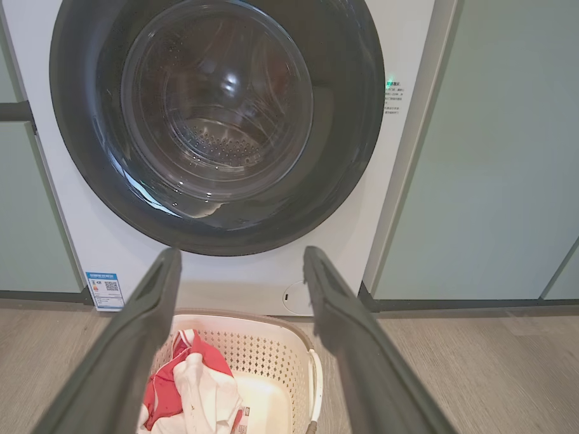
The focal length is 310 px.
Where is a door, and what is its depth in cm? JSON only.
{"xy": [219, 120], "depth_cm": 52.6}
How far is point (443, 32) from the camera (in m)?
0.436
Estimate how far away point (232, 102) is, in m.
0.510
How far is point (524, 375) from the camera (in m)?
0.644
